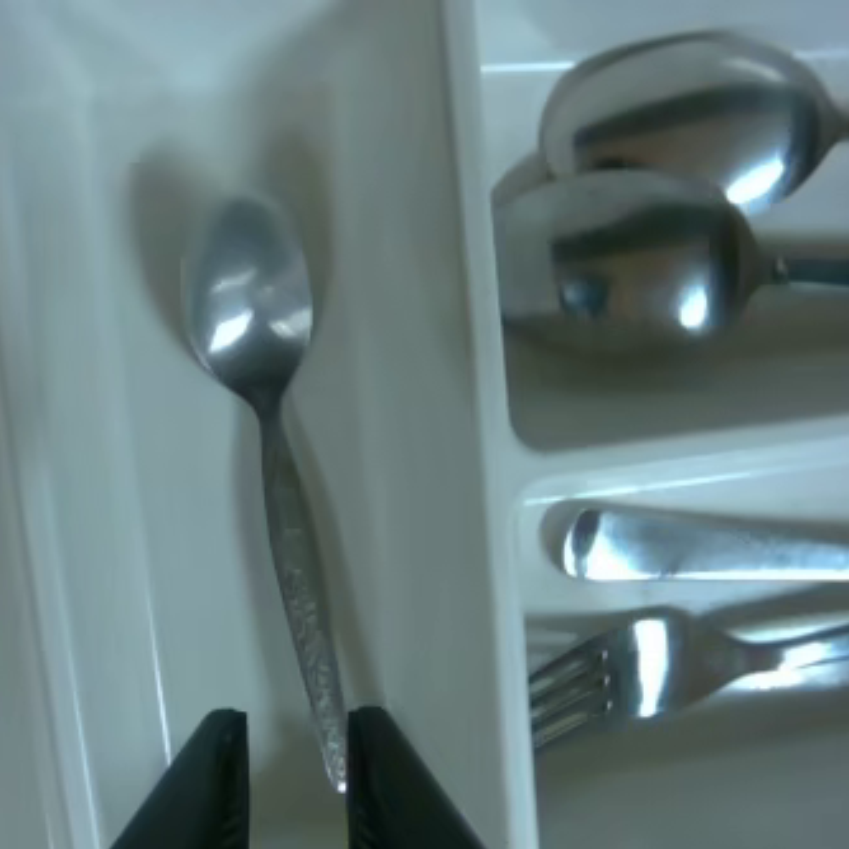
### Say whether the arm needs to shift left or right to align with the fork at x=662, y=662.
From what I can see, right.

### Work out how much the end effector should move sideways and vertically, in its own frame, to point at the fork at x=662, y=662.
Shift 9.0 centimeters right and 6.4 centimeters down.

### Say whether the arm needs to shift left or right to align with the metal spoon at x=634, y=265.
From what I can see, right.

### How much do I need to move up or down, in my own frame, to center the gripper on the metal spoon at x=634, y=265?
A correction of 3.0 centimeters up.

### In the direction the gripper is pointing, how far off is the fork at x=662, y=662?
Estimated 9.3 centimeters.

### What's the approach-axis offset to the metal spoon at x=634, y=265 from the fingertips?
11.5 centimeters from the fingertips.

